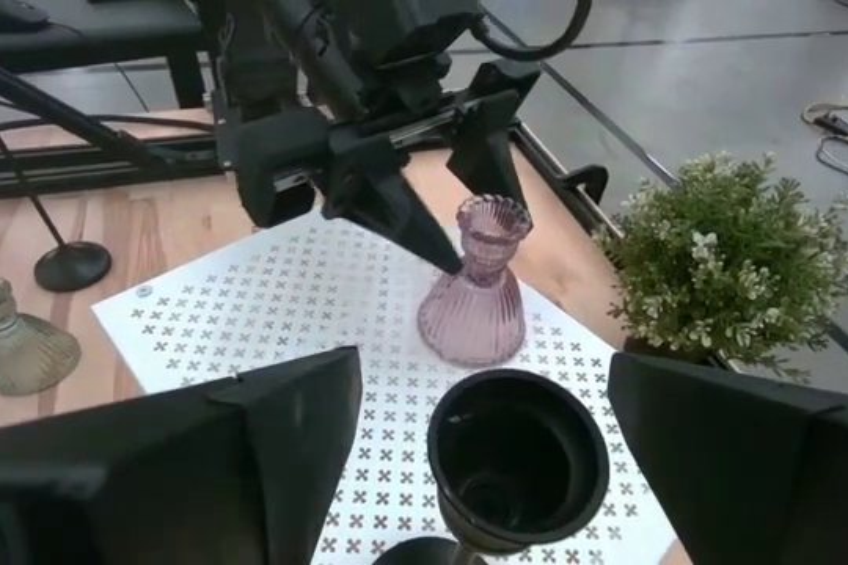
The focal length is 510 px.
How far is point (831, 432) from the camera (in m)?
0.057
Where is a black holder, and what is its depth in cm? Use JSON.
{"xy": [482, 429], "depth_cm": 10.4}
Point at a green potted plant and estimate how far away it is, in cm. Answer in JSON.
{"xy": [734, 258], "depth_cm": 37.3}
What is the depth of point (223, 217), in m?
0.606
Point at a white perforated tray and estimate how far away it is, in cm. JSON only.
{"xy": [311, 287], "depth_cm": 33.7}
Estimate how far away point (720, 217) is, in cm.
37.8
